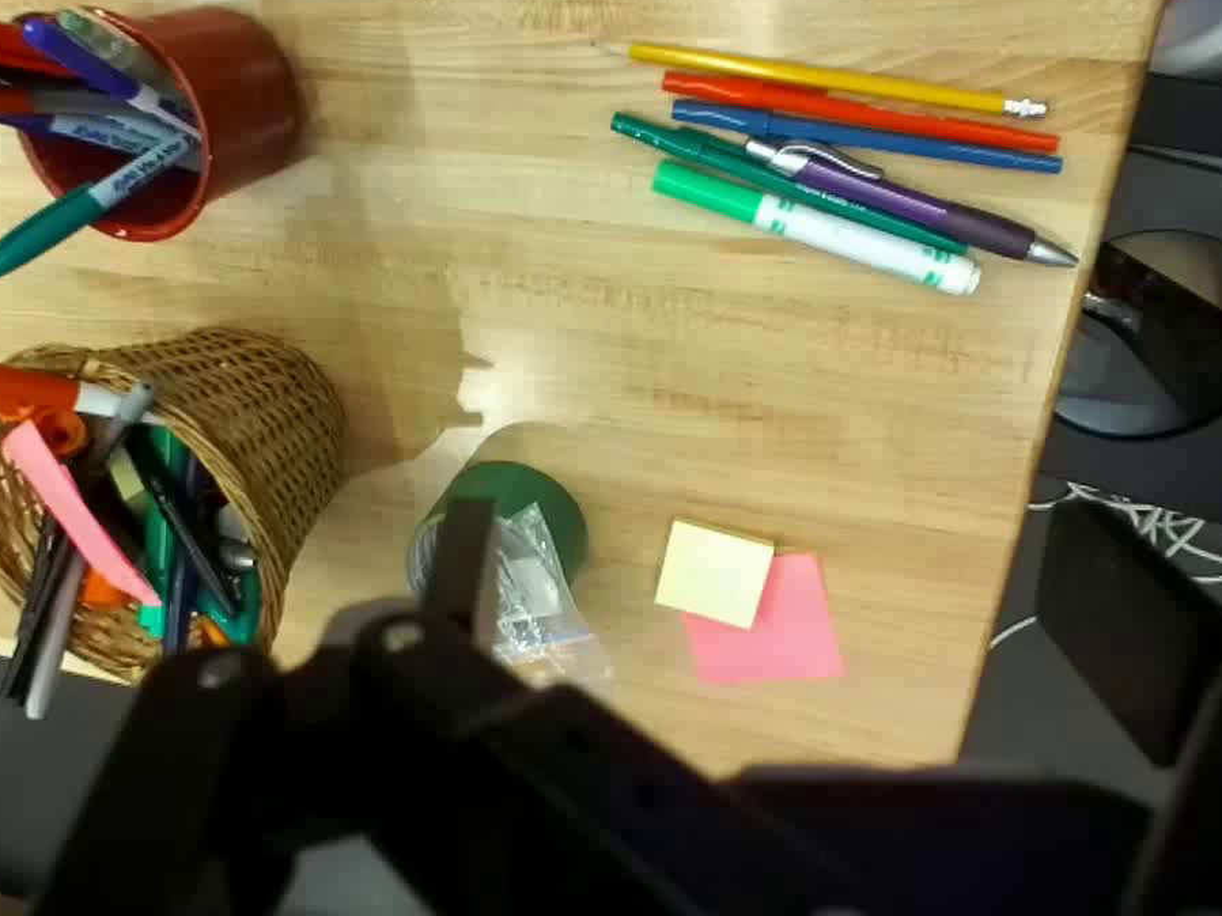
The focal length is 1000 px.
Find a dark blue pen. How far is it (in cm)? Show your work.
Location: (718, 116)
Edge pixels: (674, 109), (1060, 170)
Size in the image = sqrt((1060 - 674)**2 + (170 - 109)**2) = 391 px
Physical size ~ 15.1 cm
Distance from the camera = focal length * physical size / size in the image = 1000 * 15.1 / 391 = 38.6 cm
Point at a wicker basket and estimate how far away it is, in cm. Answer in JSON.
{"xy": [246, 401], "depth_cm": 45.5}
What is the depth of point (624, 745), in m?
0.089
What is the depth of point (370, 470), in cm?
53.7
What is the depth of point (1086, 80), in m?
0.368
